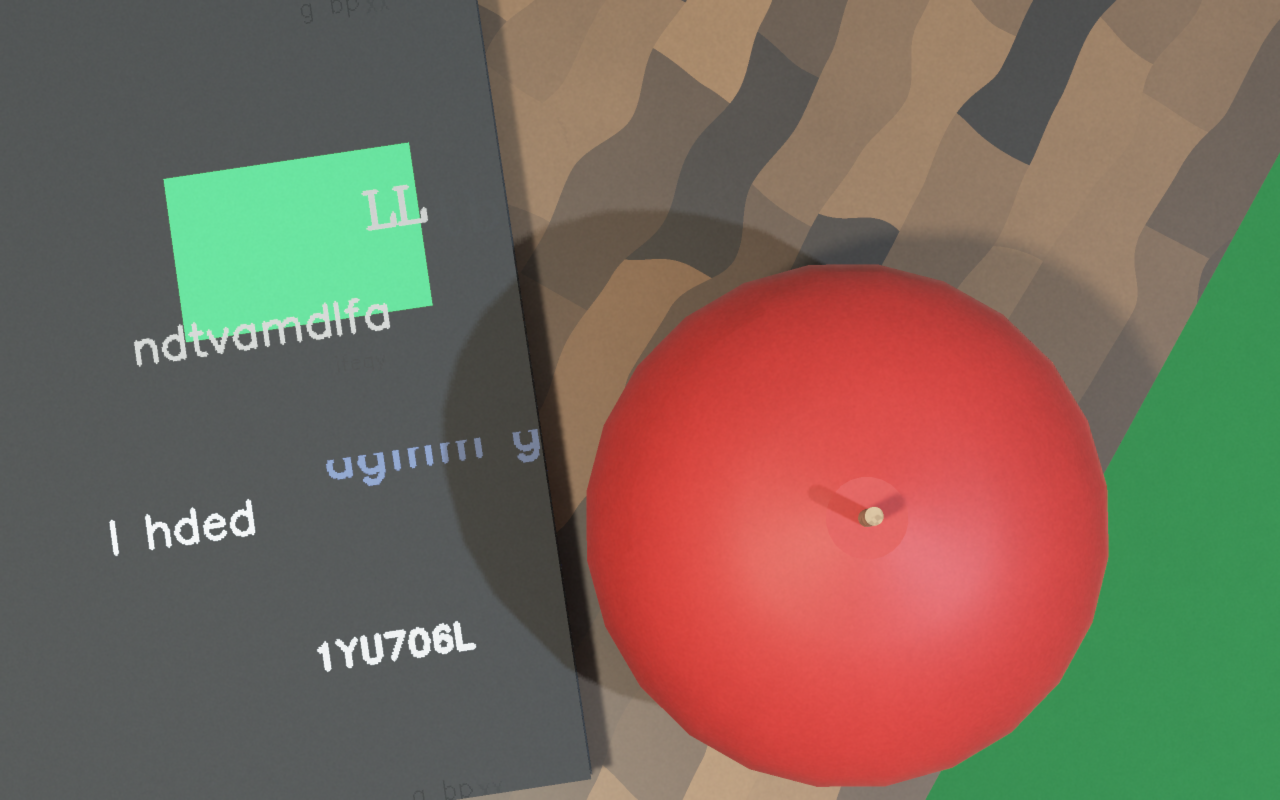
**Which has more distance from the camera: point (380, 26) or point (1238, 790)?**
Point (1238, 790).

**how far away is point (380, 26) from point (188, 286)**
About 0.053 meters.

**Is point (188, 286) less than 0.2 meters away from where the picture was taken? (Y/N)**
N.

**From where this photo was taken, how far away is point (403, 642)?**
About 0.398 meters.

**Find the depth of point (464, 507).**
About 0.399 meters.

